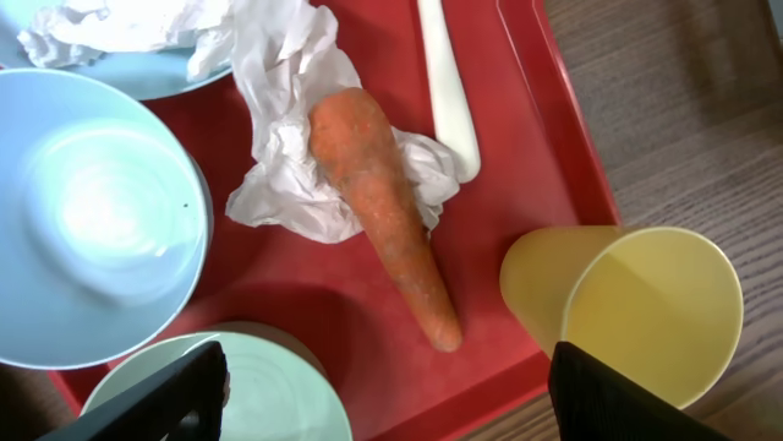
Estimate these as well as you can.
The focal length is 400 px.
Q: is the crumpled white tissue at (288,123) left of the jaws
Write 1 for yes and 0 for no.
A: 1
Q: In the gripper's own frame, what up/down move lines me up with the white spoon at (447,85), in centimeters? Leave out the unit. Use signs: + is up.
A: 4.5
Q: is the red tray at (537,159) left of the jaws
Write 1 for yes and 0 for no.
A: 0
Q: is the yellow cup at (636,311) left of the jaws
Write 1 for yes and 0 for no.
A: 0
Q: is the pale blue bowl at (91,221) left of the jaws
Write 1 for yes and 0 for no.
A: 1
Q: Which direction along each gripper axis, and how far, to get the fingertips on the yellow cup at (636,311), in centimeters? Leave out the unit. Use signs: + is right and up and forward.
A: 11.8, -4.9, 8.0
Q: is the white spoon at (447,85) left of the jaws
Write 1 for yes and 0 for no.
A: 0
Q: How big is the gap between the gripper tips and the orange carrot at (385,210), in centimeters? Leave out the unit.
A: 9.7
